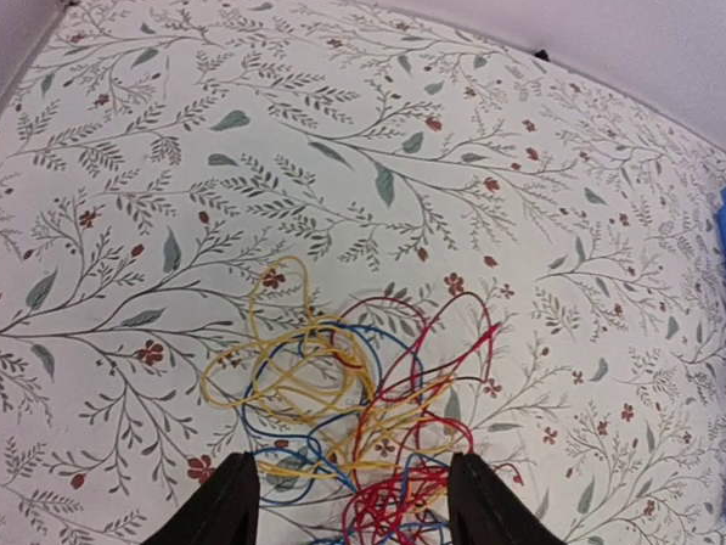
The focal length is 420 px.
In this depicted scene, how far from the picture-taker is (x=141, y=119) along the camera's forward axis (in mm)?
278

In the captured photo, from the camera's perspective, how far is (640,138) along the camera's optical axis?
45.6 centimetres

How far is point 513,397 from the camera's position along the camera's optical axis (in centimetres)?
27.3

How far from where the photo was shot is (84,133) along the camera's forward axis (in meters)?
0.261

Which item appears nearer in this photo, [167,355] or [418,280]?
[167,355]

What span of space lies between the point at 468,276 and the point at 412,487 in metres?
0.153

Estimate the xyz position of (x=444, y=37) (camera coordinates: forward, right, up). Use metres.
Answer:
(0.409, 0.093, 0.264)

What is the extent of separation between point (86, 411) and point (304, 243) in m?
0.178

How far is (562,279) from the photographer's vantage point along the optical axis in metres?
0.324

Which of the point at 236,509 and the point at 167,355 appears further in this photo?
the point at 167,355

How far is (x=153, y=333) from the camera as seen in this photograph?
0.749 feet

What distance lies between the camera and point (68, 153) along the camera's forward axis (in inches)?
9.91

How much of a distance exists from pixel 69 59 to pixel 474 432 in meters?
0.461

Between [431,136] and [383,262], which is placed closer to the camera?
[383,262]

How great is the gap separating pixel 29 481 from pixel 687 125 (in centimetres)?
96.2

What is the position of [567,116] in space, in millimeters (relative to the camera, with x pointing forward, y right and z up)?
(417, 237, 179)

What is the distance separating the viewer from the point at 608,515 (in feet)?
0.841

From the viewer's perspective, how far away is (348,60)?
1.161 ft

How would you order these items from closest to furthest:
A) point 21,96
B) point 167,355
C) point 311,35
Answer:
point 167,355 < point 21,96 < point 311,35

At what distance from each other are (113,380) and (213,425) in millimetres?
67

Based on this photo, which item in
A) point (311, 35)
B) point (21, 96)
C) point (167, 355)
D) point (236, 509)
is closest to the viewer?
point (236, 509)

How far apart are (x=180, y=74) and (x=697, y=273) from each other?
593 mm

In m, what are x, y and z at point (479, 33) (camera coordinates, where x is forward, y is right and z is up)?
(0.466, 0.155, 0.311)
